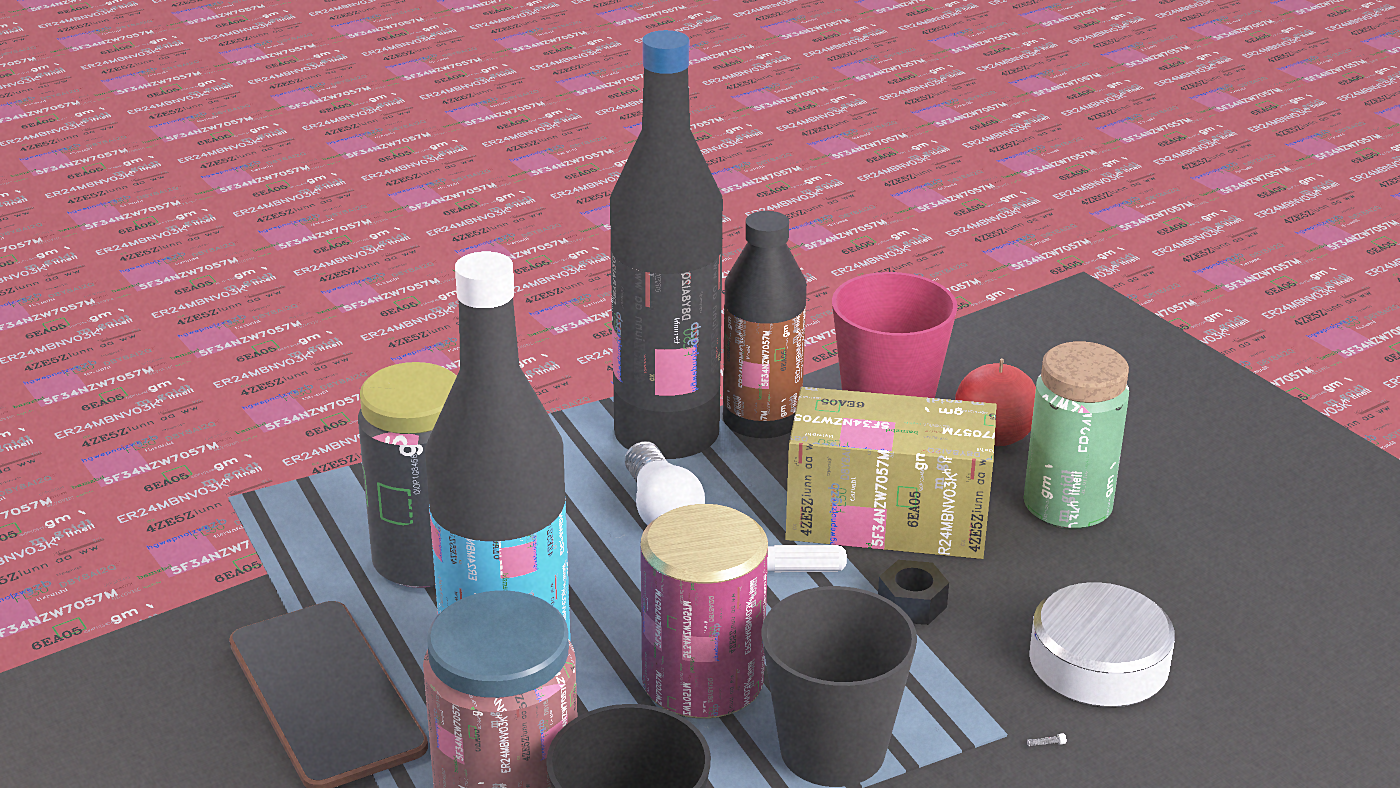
**Camera distance of the jar at (400, 466)?
Options: 0.1m | 1.3m | 0.6m | 0.3m**
1.3m

**Camera distance of the bottle at (666, 270)?
Options: 1.4m | 2.3m**
1.4m

**Camera distance of the spot at pixel (791, 744)?
Options: 1.2m | 2.3m | 0.6m | 4.6m**
1.2m

**Camera distance of the phone at (327, 695)?
Options: 1.2m | 3.2m | 2.0m | 0.8m**
1.2m

